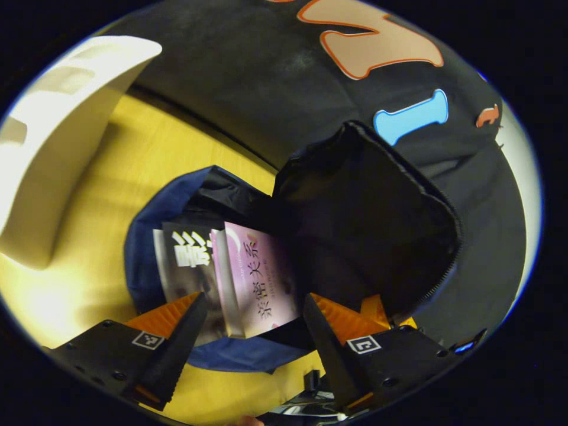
(1) How far does the camera sit from point (340, 337)? Reply in plain English.
Solution: Point (340, 337) is at a depth of 0.078 meters.
(2) Find the depth of point (183, 340). Reply in plain English.
Solution: Relative to the camera, point (183, 340) sits at a depth of 0.072 meters.
(3) Quick one: depth of point (289, 138)? Reply in plain English.
Solution: In this image, the depth of point (289, 138) is roughly 0.411 meters.
(4) I'm trying to figure out if point (205, 117) or point (120, 325) is closer to the camera. Which? Reply in plain English.
Solution: Between point (205, 117) and point (120, 325), the lens is nearest to point (120, 325).
(5) How far away from the viewer does point (315, 113) sit? Reply in plain English.
Solution: From the lens, point (315, 113) is about 0.339 meters away.
